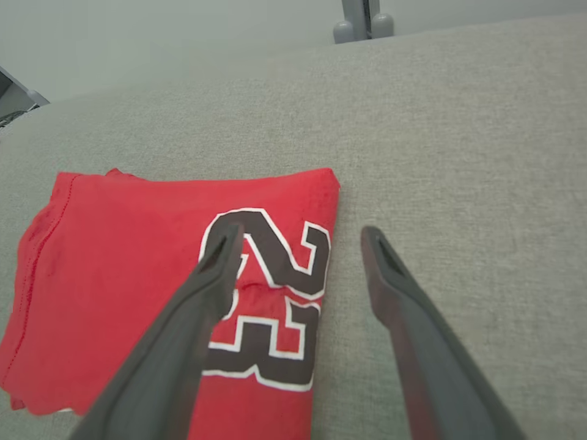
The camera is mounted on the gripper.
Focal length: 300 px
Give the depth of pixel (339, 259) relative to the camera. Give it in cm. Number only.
17.7

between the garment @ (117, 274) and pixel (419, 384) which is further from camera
garment @ (117, 274)

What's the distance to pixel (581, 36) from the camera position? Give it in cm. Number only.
21.5

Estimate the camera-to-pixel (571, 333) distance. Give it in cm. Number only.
12.8

